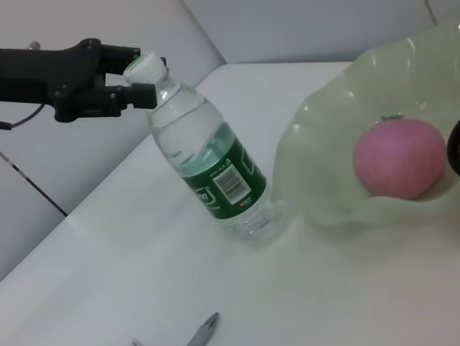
Out of the white cap at (x=147, y=68) and the bottle, the wider one in real life is the bottle.
The bottle, when compared with the fruit plate at (x=414, y=77) in the photo, sits on the left.
If the robot picked up the fruit plate at (x=414, y=77), it would carry it to the white cap at (x=147, y=68) by moving it to the left in the frame.
For the white cap at (x=147, y=68) versus the bottle in the camera frame, the vertical direction is up.
For the fruit plate at (x=414, y=77) versus the bottle in the camera frame, the vertical direction is up.
